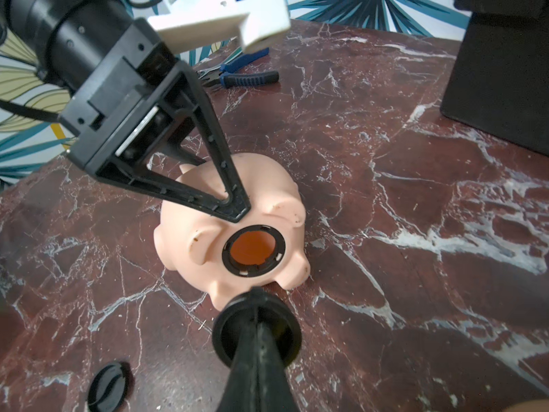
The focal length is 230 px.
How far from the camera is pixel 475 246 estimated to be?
7.89 inches

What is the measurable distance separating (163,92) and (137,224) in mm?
237

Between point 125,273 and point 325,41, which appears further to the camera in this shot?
point 325,41

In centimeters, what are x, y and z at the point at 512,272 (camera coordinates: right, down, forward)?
(17.4, 4.5, 18.7)

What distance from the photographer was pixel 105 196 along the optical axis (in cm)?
32.6

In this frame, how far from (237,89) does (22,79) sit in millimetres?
405

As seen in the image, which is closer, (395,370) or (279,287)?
(395,370)

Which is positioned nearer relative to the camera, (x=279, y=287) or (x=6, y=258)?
(x=279, y=287)

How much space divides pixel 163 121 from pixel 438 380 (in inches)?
8.58

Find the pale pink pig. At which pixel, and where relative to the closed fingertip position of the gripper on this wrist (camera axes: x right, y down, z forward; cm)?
(263, 185), offset (0.0, -6.2, 5.3)

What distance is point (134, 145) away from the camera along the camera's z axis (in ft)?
0.338

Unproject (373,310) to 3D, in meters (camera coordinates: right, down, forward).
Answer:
(0.076, 0.075, 0.188)

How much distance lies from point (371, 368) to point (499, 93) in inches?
9.75

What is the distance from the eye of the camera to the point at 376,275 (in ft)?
0.660

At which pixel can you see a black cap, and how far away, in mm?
[227, 339], 93 mm

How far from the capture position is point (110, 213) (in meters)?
0.305

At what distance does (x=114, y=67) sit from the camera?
103mm

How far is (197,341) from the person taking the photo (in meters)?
0.196

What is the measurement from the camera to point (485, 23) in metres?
0.202
